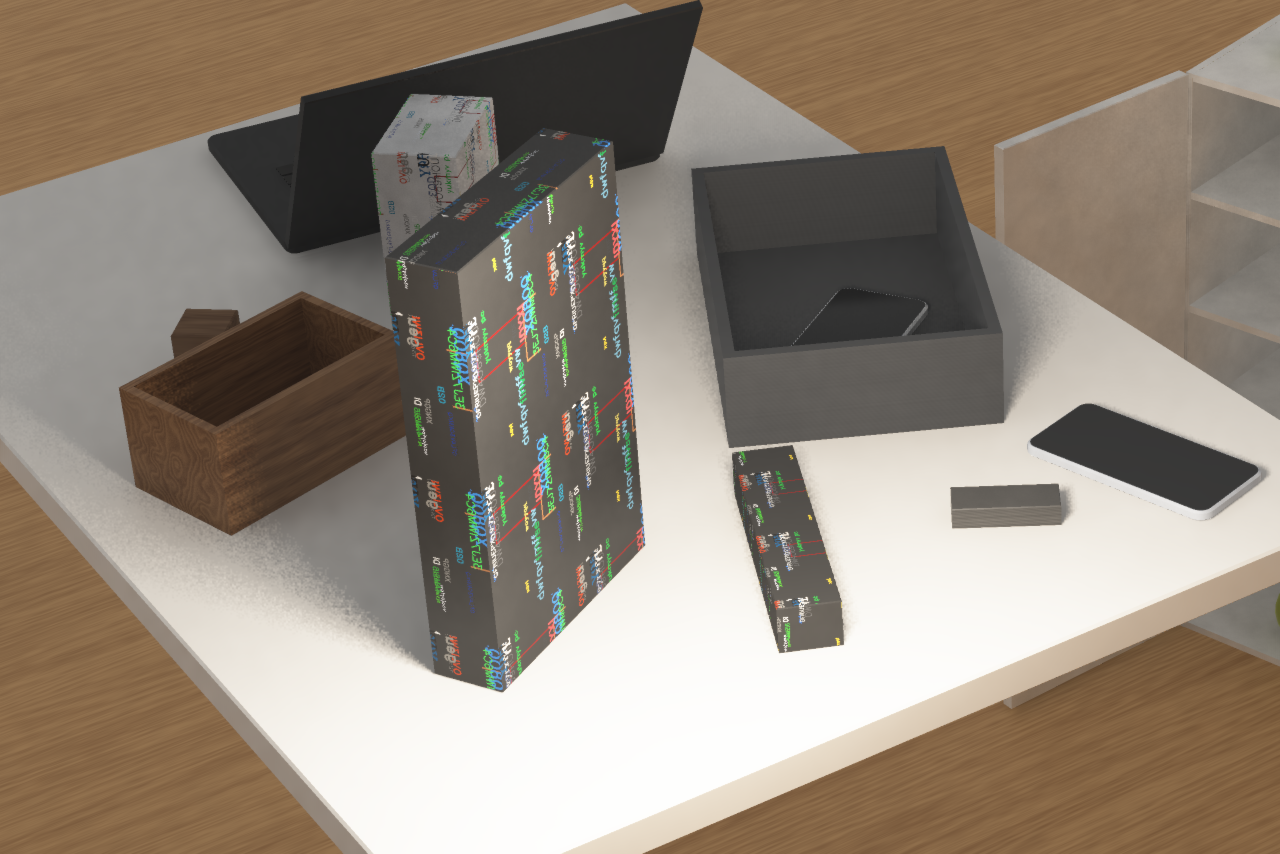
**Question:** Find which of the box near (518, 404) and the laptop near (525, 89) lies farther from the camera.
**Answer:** the laptop

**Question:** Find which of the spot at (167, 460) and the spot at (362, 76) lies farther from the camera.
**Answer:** the spot at (362, 76)

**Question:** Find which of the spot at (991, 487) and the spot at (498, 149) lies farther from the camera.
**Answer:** the spot at (498, 149)

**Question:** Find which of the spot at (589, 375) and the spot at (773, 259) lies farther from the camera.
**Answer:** the spot at (773, 259)

